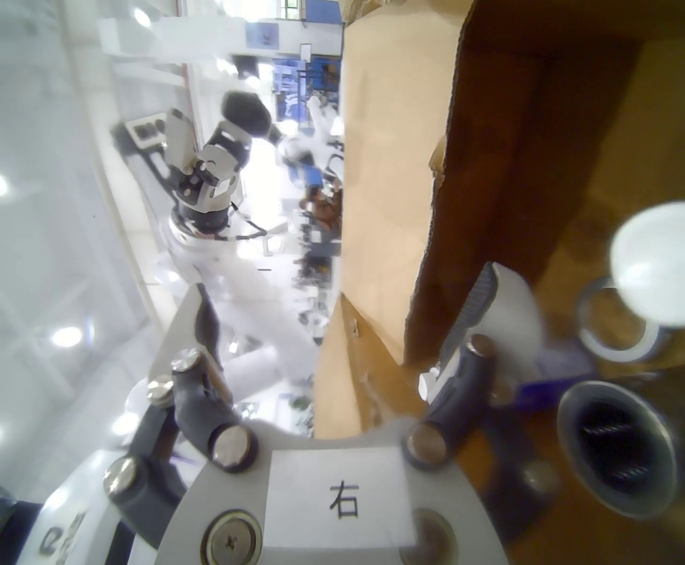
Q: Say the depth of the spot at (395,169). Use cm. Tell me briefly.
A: The camera is separated from the spot at (395,169) by 17.3 centimeters.
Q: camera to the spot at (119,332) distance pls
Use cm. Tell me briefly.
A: The distance from the camera to the spot at (119,332) is 496.6 centimeters.
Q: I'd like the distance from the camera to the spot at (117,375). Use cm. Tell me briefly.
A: The spot at (117,375) appears at a camera distance of 490.0 centimeters.
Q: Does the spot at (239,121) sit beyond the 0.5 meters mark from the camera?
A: nope
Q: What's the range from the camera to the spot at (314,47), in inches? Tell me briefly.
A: Looking through the camera, the spot at (314,47) is about 186.9 inches away.
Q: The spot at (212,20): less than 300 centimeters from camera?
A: nope
